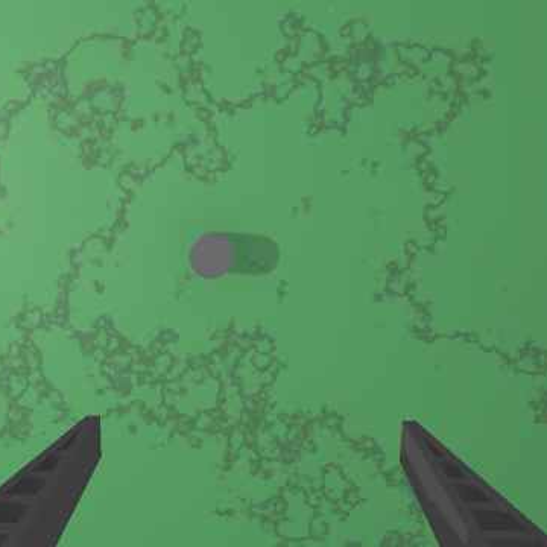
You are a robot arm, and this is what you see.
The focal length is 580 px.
To get the tool pointing straight at the cap seen at column 211, row 256, which way do I go and by how much? A rough figure will do.
Left by 24 millimeters, then up by 13 millimeters
Find: distance between gripper tips and pixel column 149, row 202. A rough figure will do.
About 245 millimeters
Which way should you move, and how far in each direction, so you point directly at pixel column 420, row 82? A rough figure will do.
Right by 102 millimeters, then up by 115 millimeters
